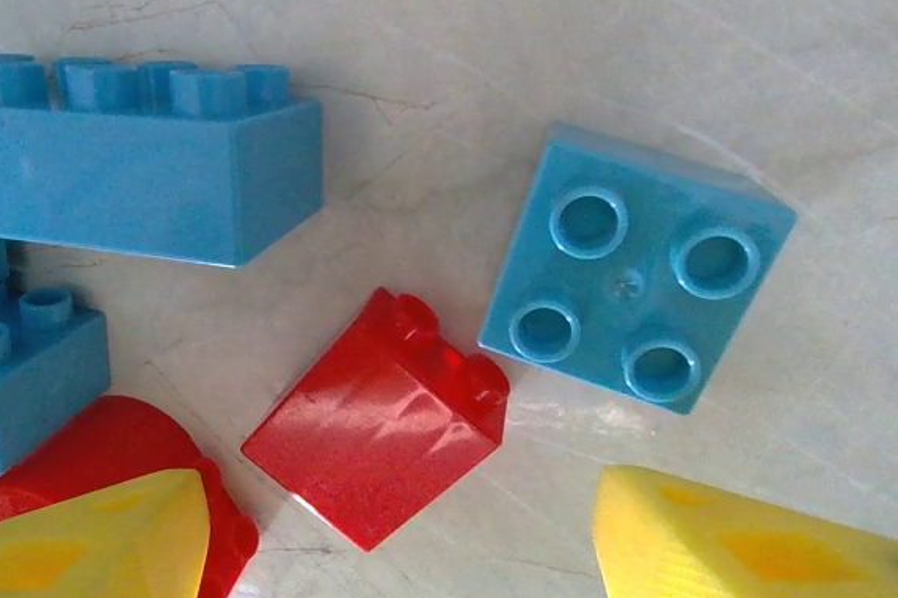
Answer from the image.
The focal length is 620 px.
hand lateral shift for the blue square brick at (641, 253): right: 3 centimeters
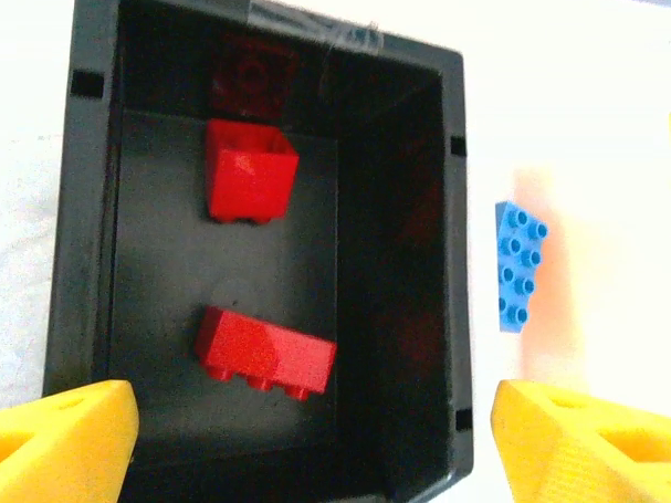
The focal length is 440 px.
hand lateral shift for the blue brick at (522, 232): right: 11 centimeters
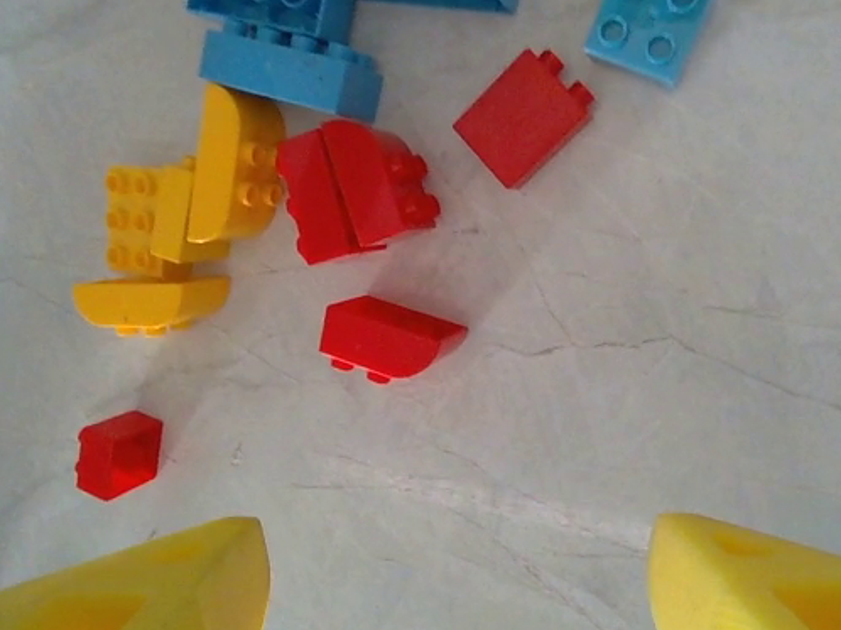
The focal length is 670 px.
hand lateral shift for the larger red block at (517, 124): right: 2 centimeters
